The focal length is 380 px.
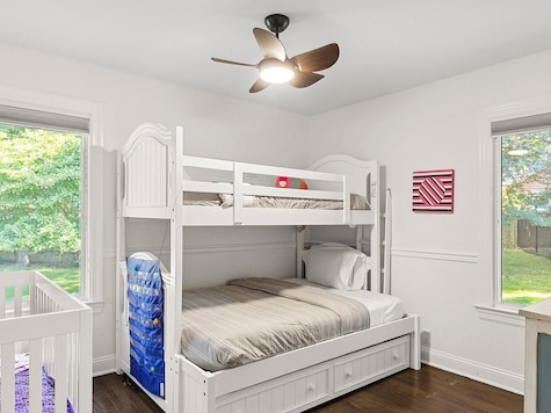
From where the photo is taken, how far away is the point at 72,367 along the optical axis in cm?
160

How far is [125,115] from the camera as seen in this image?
3239 mm

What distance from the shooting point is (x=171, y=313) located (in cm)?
229

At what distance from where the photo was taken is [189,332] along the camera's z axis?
2296mm

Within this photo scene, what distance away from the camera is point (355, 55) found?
111 inches

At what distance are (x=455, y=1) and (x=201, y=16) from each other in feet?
4.70

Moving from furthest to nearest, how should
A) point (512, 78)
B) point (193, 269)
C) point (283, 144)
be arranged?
point (283, 144) > point (193, 269) > point (512, 78)

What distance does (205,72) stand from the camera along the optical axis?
3.22 metres

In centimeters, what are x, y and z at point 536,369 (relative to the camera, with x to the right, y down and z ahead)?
(90, 56, 129)

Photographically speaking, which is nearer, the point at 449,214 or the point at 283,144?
the point at 449,214

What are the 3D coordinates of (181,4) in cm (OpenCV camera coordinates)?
(-52, -112, 219)

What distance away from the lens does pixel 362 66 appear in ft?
9.96

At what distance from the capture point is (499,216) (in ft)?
9.78

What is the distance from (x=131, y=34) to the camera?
2.57 meters

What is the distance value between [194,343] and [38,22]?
7.13ft

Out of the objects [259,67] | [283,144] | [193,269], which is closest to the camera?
[259,67]

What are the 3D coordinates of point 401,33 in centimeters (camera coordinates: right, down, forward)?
(81, -110, 249)

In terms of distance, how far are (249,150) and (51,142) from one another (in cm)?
180

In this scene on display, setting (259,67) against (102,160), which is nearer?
(259,67)

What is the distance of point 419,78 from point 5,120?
10.5 feet

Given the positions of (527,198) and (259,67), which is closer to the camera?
(259,67)

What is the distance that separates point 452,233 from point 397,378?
1271mm

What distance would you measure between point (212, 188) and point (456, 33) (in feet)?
6.08
